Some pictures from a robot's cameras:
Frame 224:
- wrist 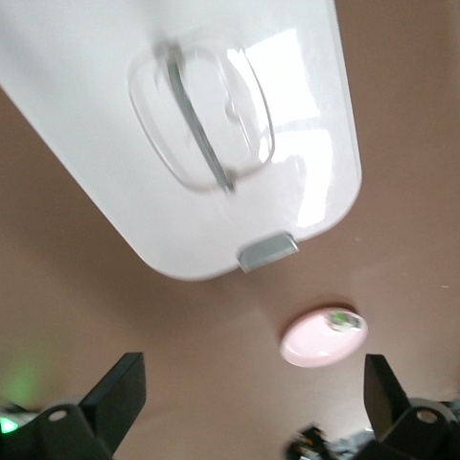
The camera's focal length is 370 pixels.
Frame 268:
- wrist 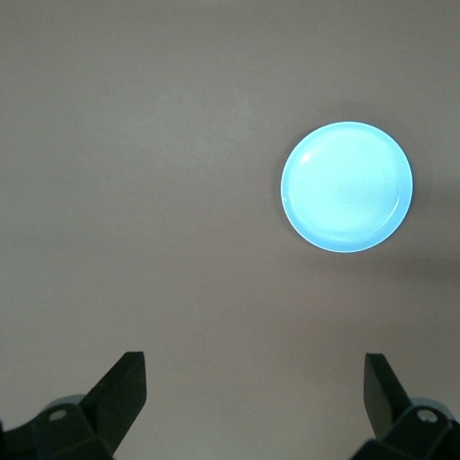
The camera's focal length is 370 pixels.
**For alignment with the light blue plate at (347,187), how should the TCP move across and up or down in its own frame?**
Right: 110 mm, then up: 97 mm

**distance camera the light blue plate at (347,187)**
540 mm

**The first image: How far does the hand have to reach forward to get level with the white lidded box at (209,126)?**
148 mm

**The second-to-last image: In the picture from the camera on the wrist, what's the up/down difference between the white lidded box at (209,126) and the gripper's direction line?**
Up: 137 mm

